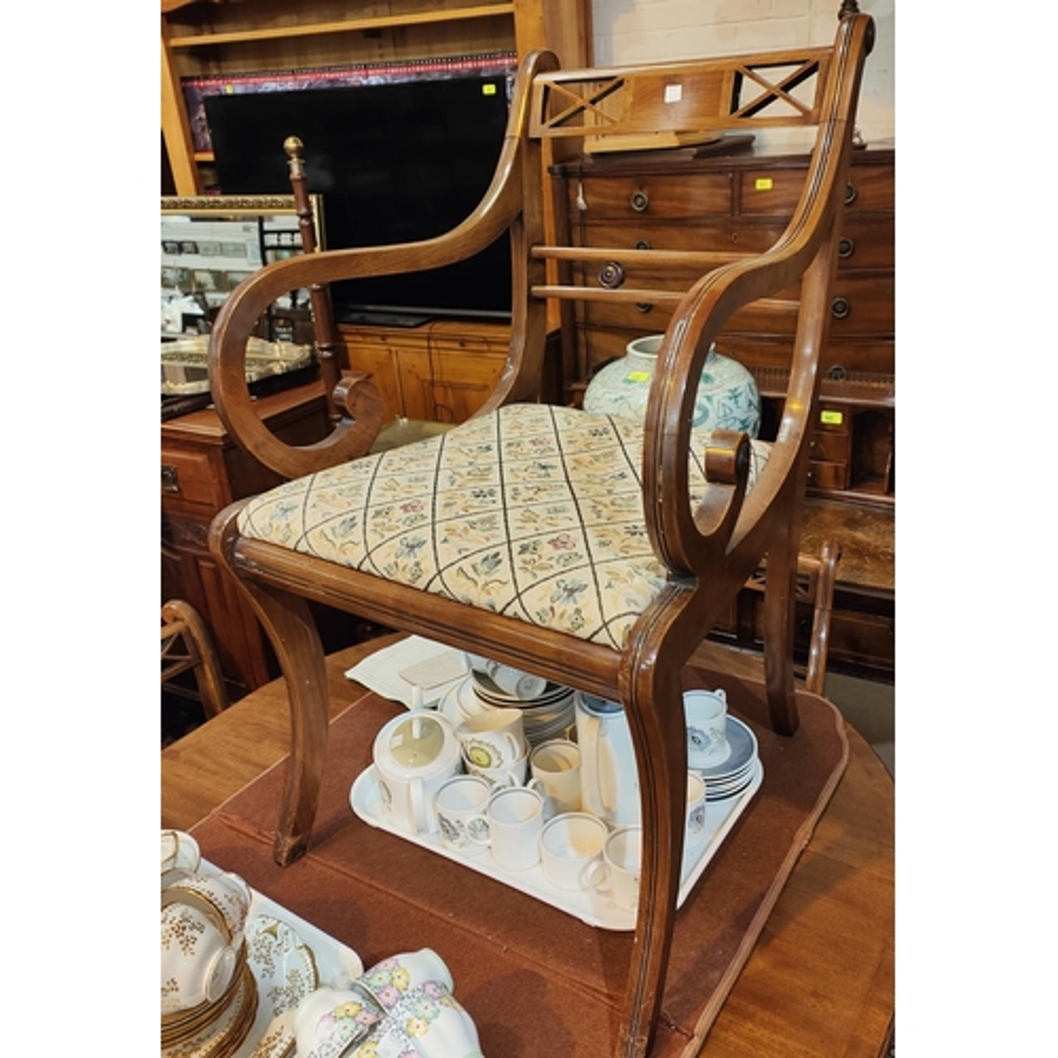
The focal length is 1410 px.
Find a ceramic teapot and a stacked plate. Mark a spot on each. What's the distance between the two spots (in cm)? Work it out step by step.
Ceramic teapot: at (606, 760), depth ≈ 143.5 cm
Stacked plate: at (532, 709), depth ≈ 155.2 cm
Gap in the image plane ≈ 8.4 cm
Depth gap = 155.2 − 143.5 = 11.7 cm
Straight-line distance = √(gap in the image plane² + depth gap²) = √(8.4² + 11.7²) = 14.4 cm
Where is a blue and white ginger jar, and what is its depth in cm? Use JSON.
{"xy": [709, 403], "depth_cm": 188.6}
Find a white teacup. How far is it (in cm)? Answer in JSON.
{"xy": [193, 955], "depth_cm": 108.7}
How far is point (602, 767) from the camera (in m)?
1.440
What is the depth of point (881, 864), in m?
1.439
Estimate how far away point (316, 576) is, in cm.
135.4
